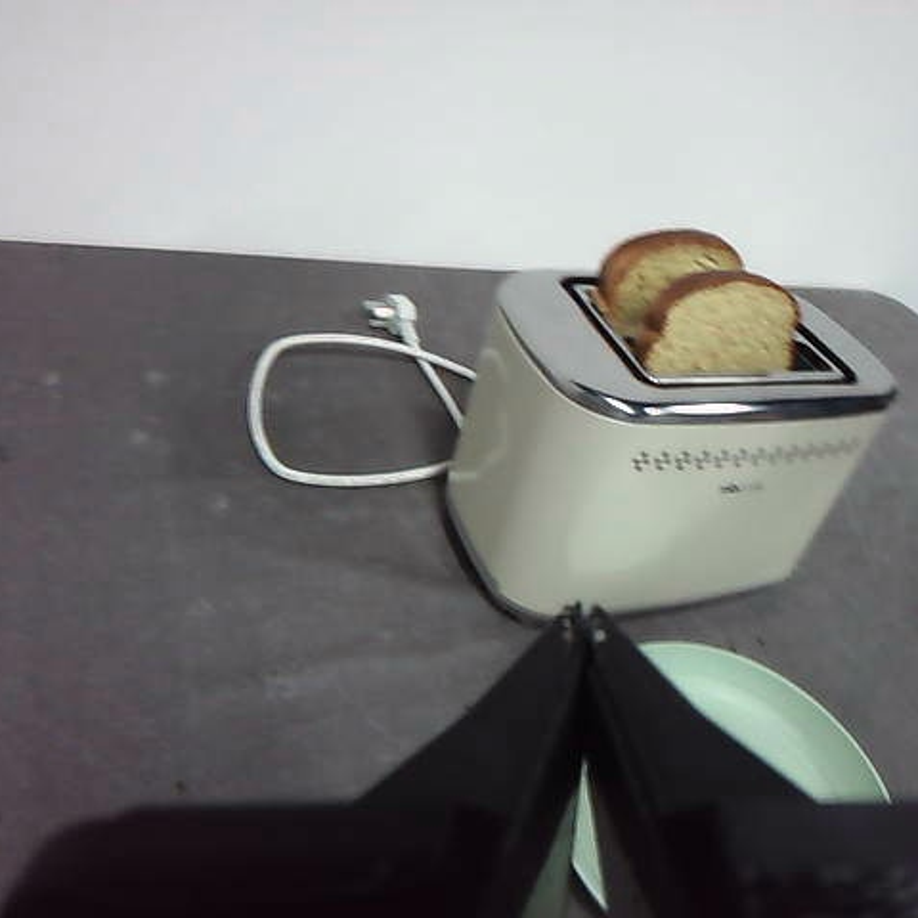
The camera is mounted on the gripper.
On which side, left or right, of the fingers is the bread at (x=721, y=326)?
right
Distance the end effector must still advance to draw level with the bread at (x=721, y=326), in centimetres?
36.9
